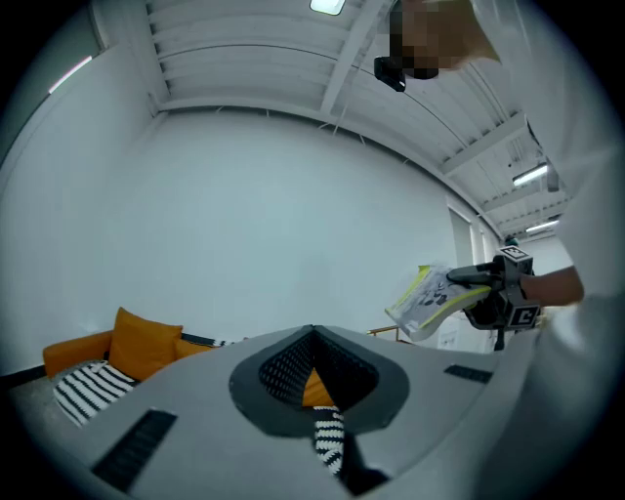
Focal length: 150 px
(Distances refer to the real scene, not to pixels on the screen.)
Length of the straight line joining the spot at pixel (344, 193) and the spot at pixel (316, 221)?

About 0.40 m.

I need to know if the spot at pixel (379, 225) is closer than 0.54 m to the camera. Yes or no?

No.

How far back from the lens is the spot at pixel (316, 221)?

About 1.15 m.

